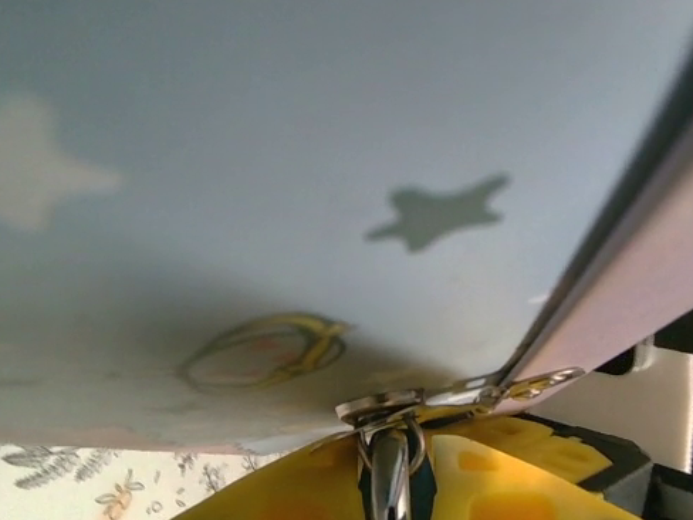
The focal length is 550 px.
> Next: the point at (314,465) or the point at (71,489), which is closer to the camera?
point at (314,465)
> Tell me how far it is between the point at (71,489) and the point at (587,449). (in cm) A rough figure will do.
13
> Work out how far the point at (531,456) is from the camera's viewpoint. (in cm) A rough figure will do.
13
> Camera-wise, the point at (377,405) or the point at (587,449), which is closer?
point at (377,405)
